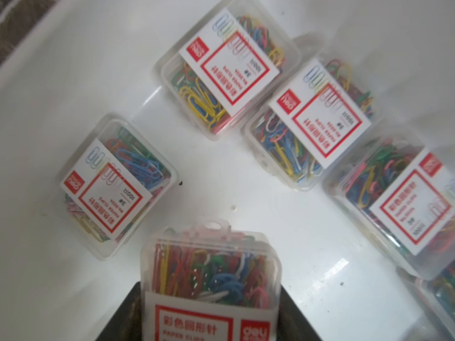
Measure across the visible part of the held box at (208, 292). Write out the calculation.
Real size ~ 4.9 cm
Endpoints: (141, 292), (280, 292)
Apparent size = 280 - 141 = 139 px
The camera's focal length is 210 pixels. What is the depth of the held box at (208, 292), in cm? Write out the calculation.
Depth = focal length * real size / apparent size = 210 * 4.9 / 139 = 7.4 cm
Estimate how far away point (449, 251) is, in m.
0.116
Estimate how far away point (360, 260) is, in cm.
14.0
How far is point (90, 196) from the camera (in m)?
0.124
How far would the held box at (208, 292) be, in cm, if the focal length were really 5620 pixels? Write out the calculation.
Depth = focal length * real size / apparent size = 5620 * 4.9 / 139 = 198.1 cm
